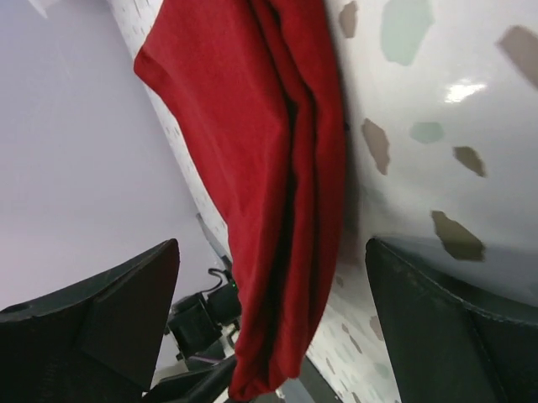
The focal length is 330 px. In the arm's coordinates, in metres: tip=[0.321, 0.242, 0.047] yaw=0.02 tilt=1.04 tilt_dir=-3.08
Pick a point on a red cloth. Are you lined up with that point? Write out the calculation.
Red cloth: pixel (244, 71)
Where the gripper would land if it went straight down: (272, 246)
Offset right in the image ≈ -0.040 m
Offset up in the image ≈ 0.062 m
Image right, in the arm's axes = (cos(yaw), sin(yaw)) = (cos(0.02), sin(0.02)) = (1.000, 0.020)
Image up, in the arm's axes = (-sin(yaw), cos(yaw)) = (-0.020, 1.000)
Move = offset right × image right + offset up × image up = -0.040 × (1.000, 0.020) + 0.062 × (-0.020, 1.000) = (-0.041, 0.061) m
New position = tip + move = (0.321, 0.242) + (-0.041, 0.061) = (0.280, 0.303) m
Distance to move = √((-0.041)² + 0.061²) = 0.073 m
Lined up (within 0.02 m)? 0.073 ≥ 0.02, so no
